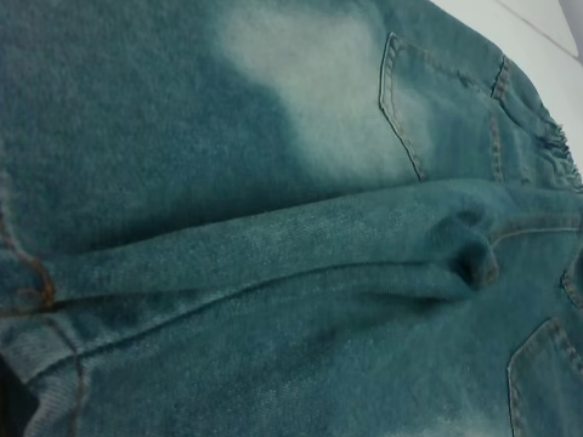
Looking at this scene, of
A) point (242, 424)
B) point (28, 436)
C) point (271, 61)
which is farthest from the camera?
point (271, 61)

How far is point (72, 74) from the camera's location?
0.228m

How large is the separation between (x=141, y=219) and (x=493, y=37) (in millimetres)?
476

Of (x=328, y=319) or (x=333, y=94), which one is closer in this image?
(x=328, y=319)

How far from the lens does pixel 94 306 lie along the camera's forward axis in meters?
0.181

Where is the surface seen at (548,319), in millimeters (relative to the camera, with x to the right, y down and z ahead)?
(153, 61, 443)

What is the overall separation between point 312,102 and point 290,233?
0.118 m

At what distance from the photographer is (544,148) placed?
21.97 inches

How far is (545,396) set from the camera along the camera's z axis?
396mm

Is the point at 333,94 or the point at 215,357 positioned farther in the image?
the point at 333,94

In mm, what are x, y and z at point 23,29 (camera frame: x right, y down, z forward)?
(-79, -55, 221)

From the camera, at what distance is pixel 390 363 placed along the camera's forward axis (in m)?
0.291

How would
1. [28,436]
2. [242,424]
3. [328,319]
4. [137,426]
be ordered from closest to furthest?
[28,436] < [137,426] < [242,424] < [328,319]

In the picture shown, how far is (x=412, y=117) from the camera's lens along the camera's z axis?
406 millimetres

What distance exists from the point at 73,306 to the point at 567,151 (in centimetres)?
49.5

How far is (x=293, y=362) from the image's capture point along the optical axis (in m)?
0.248

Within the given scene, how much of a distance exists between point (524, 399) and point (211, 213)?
0.214 meters

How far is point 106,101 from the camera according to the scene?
234 millimetres

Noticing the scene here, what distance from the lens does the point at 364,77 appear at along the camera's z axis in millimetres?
382

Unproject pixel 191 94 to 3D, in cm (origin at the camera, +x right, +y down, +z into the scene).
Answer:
(-3.6, -4.4, 26.6)

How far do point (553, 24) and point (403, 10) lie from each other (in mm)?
437

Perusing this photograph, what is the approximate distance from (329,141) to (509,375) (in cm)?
15.2

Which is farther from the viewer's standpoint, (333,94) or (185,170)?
(333,94)
